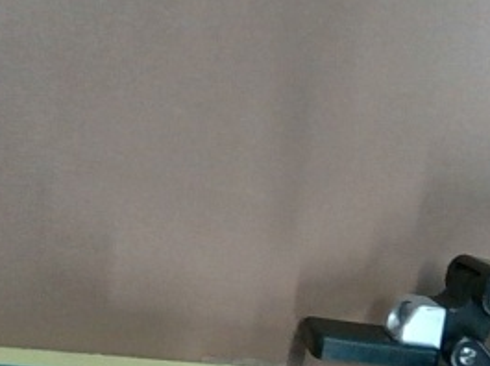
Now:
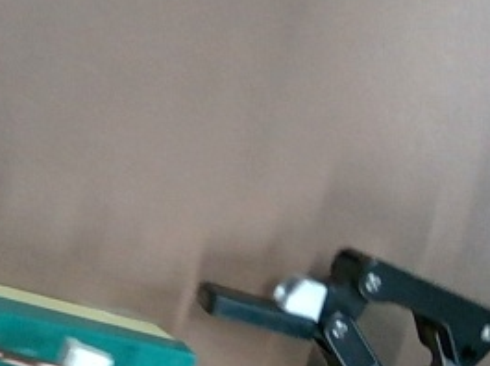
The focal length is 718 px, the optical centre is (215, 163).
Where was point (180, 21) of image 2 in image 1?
[248, 44]
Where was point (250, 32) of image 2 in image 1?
[325, 41]
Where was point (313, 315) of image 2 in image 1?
[434, 342]
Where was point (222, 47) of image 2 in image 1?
[298, 63]
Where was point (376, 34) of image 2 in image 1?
[462, 17]
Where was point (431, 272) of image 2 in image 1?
out of view
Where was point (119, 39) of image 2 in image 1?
[186, 76]
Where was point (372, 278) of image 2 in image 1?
out of view
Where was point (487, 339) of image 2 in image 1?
out of view
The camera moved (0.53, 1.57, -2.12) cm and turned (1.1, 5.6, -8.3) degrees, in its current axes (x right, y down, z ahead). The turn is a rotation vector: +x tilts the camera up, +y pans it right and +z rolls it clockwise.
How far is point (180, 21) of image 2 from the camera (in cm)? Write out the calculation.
In image 1: (248, 44)
Lens distortion: small
Without the rotation = (248, 44) rotated by (-1.1, -5.6, 8.3) degrees = (194, 59)
Shift in y = 59 - 21 = 38 px
Pixels from centre = 59 - 163 = -104 px
Depth = (focal length * move down - pixels from centre * move ahead) / shift = (718 * 1.57 - (-104) * (-2.12)) / 38 = (1127.26 - 220.48) / 38 = 906.78 / 38 = 23.9 cm
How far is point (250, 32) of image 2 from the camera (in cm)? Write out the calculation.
In image 1: (325, 41)
Lens distortion: small
Without the rotation = (325, 41) rotated by (-1.1, -5.6, 8.3) degrees = (269, 68)
Shift in y = 68 - 32 = 36 px
Pixels from centre = 68 - 163 = -95 px
Depth = (focal length * move down - pixels from centre * move ahead) / shift = (718 * 1.57 - (-95) * (-2.12)) / 36 = (1127.26 - 201.4) / 36 = 925.86 / 36 = 25.7 cm
